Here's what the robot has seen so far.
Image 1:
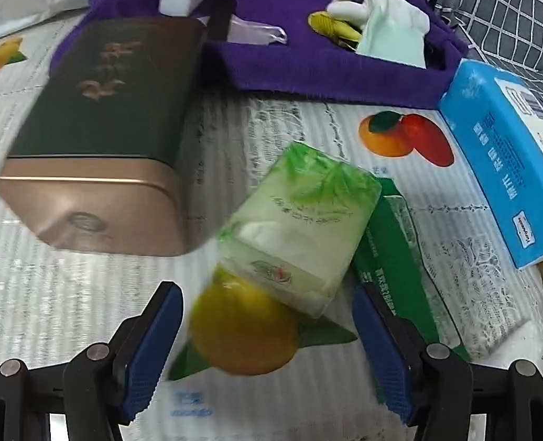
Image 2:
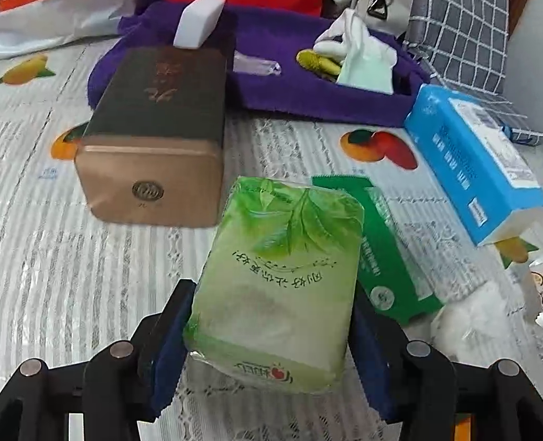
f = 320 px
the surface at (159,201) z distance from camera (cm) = 17.3
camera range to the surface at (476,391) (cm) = 6.3
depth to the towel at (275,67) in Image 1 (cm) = 19.2
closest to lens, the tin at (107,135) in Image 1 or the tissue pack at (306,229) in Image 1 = tin
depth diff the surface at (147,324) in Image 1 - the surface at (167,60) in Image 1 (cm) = -4.2
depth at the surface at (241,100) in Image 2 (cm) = 25.4
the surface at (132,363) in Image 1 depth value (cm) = 7.2
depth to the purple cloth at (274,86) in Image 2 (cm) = 25.4
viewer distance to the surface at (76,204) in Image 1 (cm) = 10.7
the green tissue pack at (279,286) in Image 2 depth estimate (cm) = 10.4
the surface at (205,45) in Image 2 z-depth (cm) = 33.0
